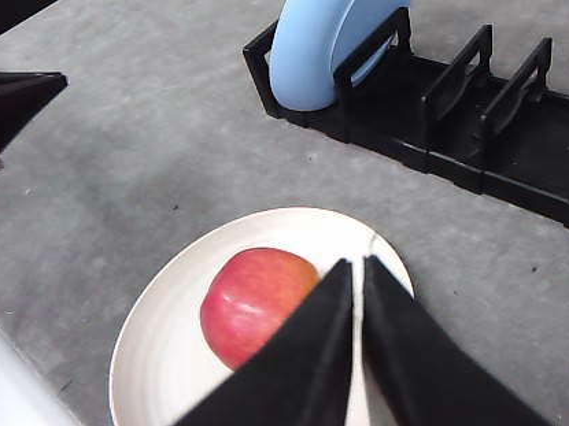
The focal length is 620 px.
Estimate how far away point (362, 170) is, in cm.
52.3
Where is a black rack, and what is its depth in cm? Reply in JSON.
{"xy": [509, 147], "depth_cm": 49.9}
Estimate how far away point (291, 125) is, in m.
0.584
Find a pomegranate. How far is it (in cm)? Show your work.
Position in the image: (258, 303)
Edges: (208, 344), (290, 254)
Apparent size = sqrt((290 - 208)**2 + (344 - 254)**2) = 122 px
Real size ~ 7.3 cm
Distance from the camera = focal length * real size / apparent size = 620 * 7.3 / 122 = 37.1 cm
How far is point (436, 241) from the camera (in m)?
0.455
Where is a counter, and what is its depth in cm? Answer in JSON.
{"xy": [154, 77], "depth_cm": 69.1}
